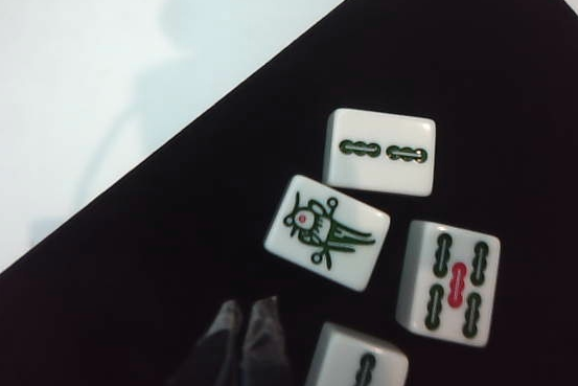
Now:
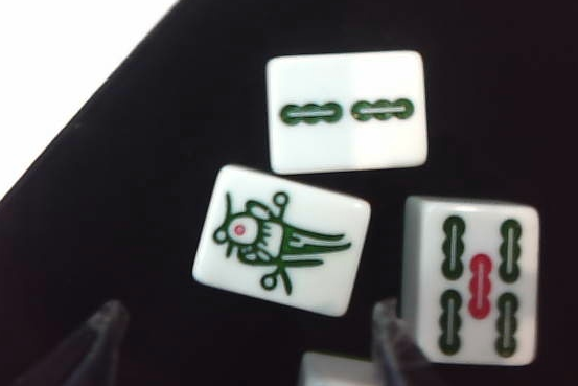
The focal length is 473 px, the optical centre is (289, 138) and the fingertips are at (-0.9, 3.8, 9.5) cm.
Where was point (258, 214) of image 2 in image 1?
[316, 210]
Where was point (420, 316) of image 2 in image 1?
[414, 300]
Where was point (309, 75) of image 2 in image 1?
[362, 123]
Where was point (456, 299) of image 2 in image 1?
[440, 291]
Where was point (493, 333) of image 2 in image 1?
[462, 319]
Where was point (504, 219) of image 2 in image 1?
[478, 240]
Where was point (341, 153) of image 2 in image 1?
[376, 178]
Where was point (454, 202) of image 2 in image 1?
[446, 224]
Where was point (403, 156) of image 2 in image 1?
[416, 187]
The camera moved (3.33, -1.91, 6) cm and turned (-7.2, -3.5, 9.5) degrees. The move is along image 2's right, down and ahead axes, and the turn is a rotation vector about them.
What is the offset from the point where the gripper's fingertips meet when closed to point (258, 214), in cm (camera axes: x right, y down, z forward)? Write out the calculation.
Match in image 1: (316, 210)
Lens distortion: small
Without the rotation = (316, 210) rotated by (7.2, 3.5, -9.5) degrees = (351, 143)
Shift in x = 351 - 258 = 93 px
Pixels from centre = 351 - 289 = 62 px
Depth = (focal length × move right - pixels from centre × move ahead) / shift = (473 × 3.33 - 62 × 6) / 93 = (1575.09 - 372) / 93 = 1203.09 / 93 = 12.9 cm
Right of the camera = (x - centre x) × depth / focal length = (258 - 289) × 12.9 / 473 = -0.8 cm
Down from the camera = (y - centre y) × depth / focal length = (214 - 138) × 12.9 / 473 = 2.1 cm
Offset = (right, down, depth) - fingertips = (-0.8, 2.1, 12.9) - (-0.9, 3.8, 9.5) = (0.1, -1.7, 3.4) cm
Between the fingers? no
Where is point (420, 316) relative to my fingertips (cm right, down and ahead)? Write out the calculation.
Match in image 1: (414, 300)
Lens distortion: small
Without the rotation = (414, 300) rotated by (7.2, 3.5, -9.5) degrees = (461, 214)
Shift in y = 214 - 316 = -102 px
Pixels from centre = 214 - 138 = 76 px
Depth = (focal length × move down - pixels from centre × move ahead) / shift = (473 × (-1.91) - 76 × 6) / (-102) = (-903.43 - 456) / (-102) = -1359.43 / (-102) = 13.3 cm
Right of the camera = (x - centre x) × depth / focal length = (420 - 289) × 13.3 / 473 = 3.7 cm
Down from the camera = (y - centre y) × depth / focal length = (316 - 138) × 13.3 / 473 = 5.0 cm
Offset = (right, down, depth) - fingertips = (3.7, 5.0, 13.3) - (-0.9, 3.8, 9.5) = (4.6, 1.2, 3.8) cm
Between the fingers? no
